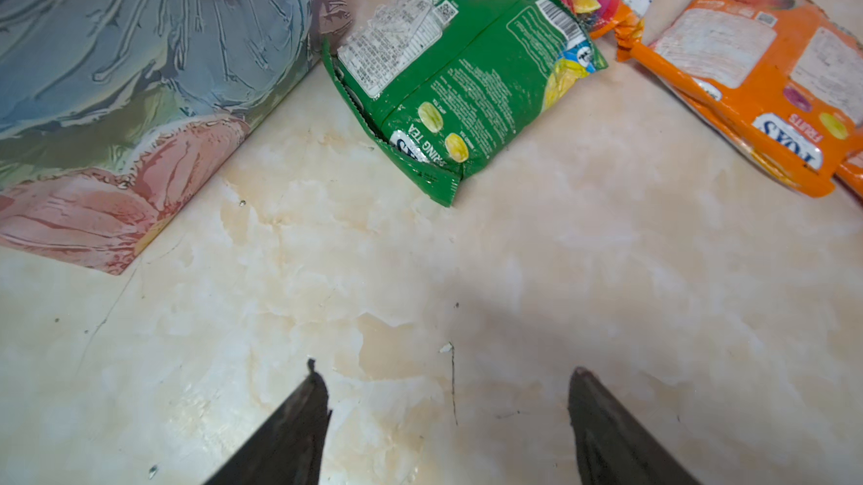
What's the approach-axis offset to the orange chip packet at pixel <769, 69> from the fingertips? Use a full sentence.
The remaining forward travel before the fingers are even with the orange chip packet at pixel <769, 69> is 152 millimetres.
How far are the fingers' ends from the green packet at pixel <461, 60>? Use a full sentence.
The straight-line distance between the gripper tips and the green packet at pixel <461, 60> is 166 millimetres.
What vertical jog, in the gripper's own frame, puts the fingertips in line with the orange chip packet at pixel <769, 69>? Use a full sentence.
For the arm to point straight at the orange chip packet at pixel <769, 69>, its up/down shift in the gripper frame is 65 millimetres up.
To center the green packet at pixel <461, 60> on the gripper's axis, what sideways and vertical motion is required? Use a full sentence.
The in-plane displacement from the gripper axis to the green packet at pixel <461, 60> amounts to 12 millimetres right and 70 millimetres up.
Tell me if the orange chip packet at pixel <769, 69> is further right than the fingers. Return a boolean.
true
